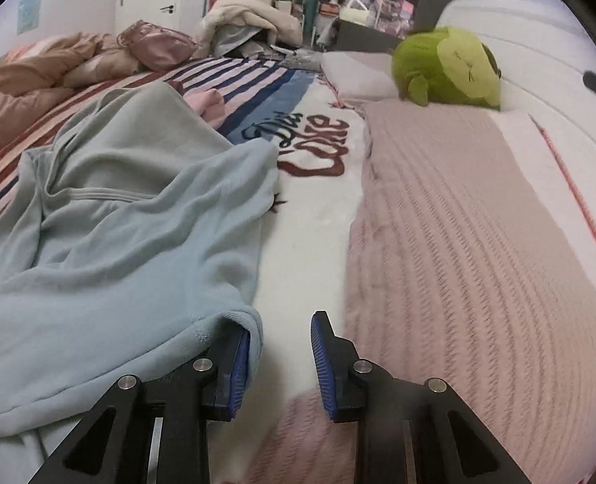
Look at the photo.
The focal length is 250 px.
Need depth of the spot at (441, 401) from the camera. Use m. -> Estimated at 0.053 meters.
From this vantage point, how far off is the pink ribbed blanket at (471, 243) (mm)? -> 143 millimeters, roughly.
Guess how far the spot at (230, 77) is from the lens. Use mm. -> Approximately 605 millimeters.
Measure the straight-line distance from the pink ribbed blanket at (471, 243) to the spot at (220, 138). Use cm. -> About 23.2 centimeters.
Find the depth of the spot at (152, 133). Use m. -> Approximately 0.174 meters.
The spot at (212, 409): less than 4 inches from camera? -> Yes
